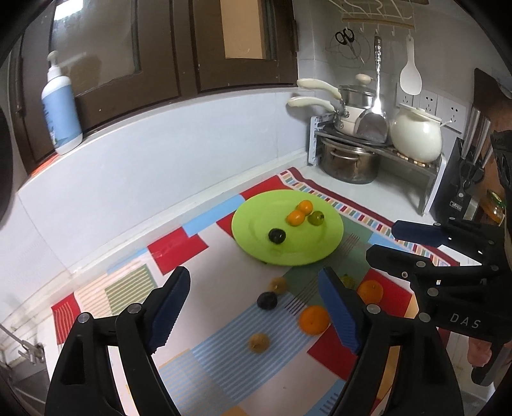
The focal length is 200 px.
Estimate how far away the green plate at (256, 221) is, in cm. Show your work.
Physical size ~ 22.3 cm
Opposite edges: (230, 222), (343, 231)
Apparent size = sqrt((343 - 230)**2 + (231 - 222)**2) = 113 px
Depth = focal length * physical size / apparent size = 200 * 22.3 / 113 = 39.5 cm
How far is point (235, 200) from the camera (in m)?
0.456
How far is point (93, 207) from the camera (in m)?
0.263
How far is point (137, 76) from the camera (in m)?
0.256
